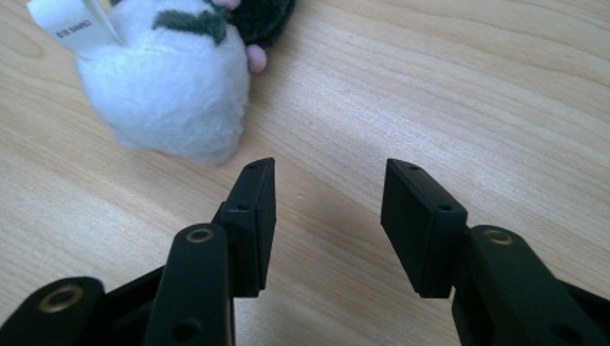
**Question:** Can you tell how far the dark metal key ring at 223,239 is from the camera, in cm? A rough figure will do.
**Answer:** Not in view.

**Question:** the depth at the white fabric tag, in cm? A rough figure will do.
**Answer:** Roughly 8 cm.

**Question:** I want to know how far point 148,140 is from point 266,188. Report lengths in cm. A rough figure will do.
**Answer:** Roughly 4 cm.

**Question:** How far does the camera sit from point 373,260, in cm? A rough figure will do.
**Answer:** Roughly 13 cm.

